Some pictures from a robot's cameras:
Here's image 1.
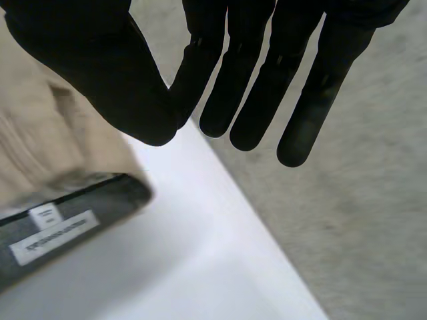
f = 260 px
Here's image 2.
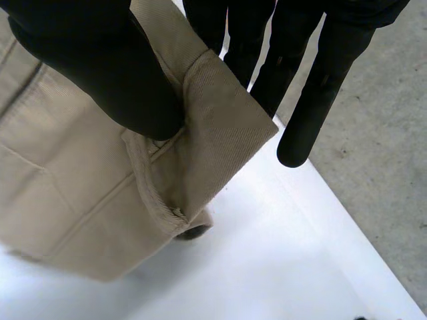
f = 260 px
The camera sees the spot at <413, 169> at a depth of 51.0 cm.
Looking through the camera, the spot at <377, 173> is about 55.1 cm away.
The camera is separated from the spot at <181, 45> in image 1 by 63.6 cm.
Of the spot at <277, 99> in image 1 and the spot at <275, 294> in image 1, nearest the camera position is the spot at <277, 99> in image 1.
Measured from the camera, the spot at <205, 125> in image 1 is 14.1 cm away.
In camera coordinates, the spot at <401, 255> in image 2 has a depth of 54.2 cm.
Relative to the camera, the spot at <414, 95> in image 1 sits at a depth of 44.2 cm.
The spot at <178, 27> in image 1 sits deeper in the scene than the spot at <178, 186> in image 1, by 22.1 cm.
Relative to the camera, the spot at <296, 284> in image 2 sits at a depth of 38.2 cm.
